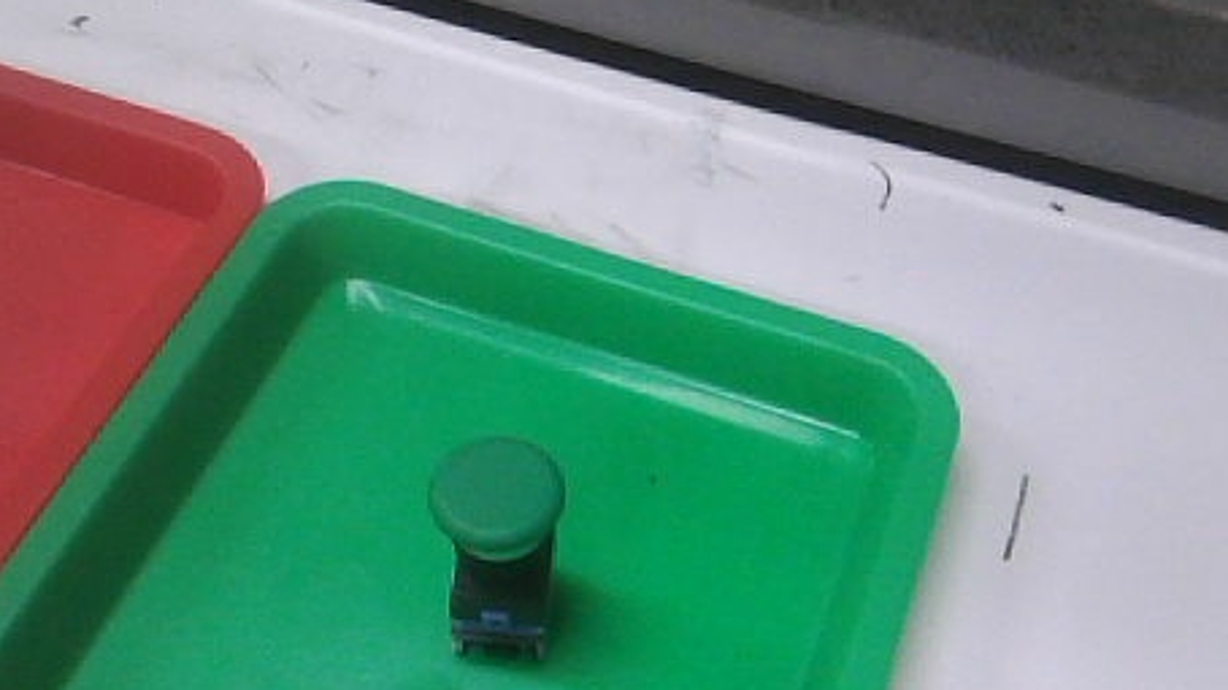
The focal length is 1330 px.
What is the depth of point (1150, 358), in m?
0.504
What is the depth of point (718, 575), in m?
0.443
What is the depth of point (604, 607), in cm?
43.4
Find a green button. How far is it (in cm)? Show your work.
Position in the image: (496, 493)
Endpoints: (431, 499), (563, 499)
Span in pixels = 563 - 431 = 132 px
True span ≈ 3.6 cm
Distance = focal length · true span / span in pixels = 1330 · 3.6 / 132 = 36.3 cm
